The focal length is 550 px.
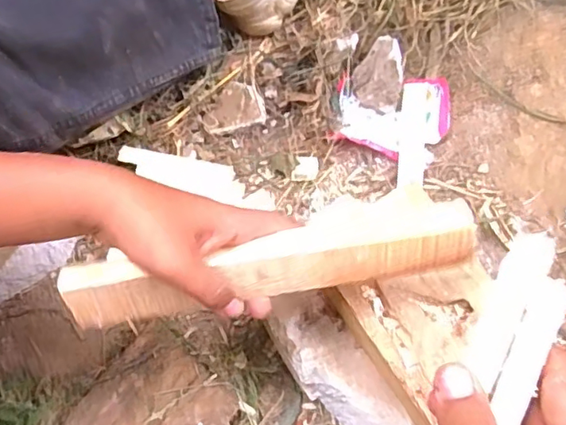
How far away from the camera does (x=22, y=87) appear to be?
0.468 meters

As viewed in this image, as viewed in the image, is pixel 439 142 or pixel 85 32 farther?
pixel 439 142

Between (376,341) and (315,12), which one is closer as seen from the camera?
(376,341)

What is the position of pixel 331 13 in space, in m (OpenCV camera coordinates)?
(0.061, -0.247, 0.678)

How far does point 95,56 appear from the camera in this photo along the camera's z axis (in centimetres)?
52.0

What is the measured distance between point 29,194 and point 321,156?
0.387 meters

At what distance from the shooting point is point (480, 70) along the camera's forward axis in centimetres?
66.7

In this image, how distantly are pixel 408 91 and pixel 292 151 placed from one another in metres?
0.164

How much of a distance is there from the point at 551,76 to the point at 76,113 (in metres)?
0.525

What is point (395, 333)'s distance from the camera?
1.560ft

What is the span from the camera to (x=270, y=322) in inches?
20.95

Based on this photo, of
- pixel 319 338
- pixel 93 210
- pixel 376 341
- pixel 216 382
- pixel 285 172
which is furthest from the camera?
pixel 285 172

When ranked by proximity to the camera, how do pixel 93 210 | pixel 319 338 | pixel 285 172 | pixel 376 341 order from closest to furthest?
pixel 93 210
pixel 376 341
pixel 319 338
pixel 285 172

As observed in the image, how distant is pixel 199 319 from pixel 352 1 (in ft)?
1.388

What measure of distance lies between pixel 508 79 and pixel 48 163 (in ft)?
1.743

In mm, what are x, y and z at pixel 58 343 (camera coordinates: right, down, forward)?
(-247, 144, 609)

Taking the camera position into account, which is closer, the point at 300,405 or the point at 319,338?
the point at 319,338

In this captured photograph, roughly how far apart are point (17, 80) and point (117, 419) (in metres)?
0.346

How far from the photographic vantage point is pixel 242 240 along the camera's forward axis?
39.0 cm

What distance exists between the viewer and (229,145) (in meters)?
0.657

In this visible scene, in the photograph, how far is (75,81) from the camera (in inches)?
20.01

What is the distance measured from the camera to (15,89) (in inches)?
18.23

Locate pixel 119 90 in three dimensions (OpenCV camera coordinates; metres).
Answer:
(-0.168, -0.126, 0.556)
